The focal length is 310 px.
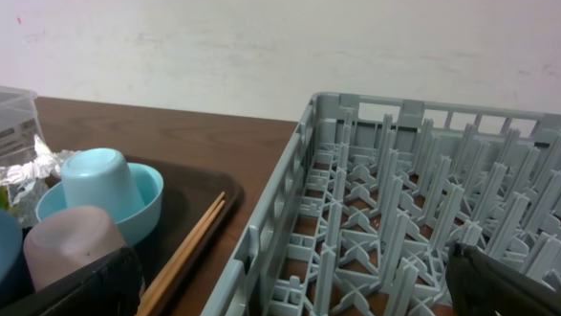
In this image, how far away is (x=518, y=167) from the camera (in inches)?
15.41

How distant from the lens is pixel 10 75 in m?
0.715

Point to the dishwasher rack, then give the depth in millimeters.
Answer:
(415, 179), 441 millimeters

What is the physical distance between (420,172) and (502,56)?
0.798 feet

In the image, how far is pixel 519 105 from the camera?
0.511 metres

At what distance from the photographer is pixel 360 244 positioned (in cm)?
30.7

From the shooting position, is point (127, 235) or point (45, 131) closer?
point (127, 235)

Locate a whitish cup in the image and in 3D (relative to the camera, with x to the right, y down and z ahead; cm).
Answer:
[66, 241], at (-14.8, 5.8, 21.5)

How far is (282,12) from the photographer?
1.729ft

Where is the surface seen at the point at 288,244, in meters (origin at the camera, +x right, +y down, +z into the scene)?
(0.008, 0.085, 0.305)

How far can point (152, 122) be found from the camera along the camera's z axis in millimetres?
608

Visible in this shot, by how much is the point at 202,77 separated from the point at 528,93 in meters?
0.577

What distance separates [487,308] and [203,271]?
0.262 meters

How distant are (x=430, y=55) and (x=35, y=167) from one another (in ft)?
1.904

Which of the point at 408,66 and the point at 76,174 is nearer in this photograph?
the point at 76,174

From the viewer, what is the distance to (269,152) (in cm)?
50.0

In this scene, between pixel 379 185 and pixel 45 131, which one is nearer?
pixel 379 185

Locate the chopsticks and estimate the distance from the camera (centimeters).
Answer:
(190, 246), 30.7 centimeters

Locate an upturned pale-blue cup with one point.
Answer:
(97, 179)

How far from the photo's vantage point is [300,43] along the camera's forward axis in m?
0.544

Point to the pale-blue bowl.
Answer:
[147,203]

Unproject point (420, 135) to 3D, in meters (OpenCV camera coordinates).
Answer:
(0.198, -0.032, 0.431)
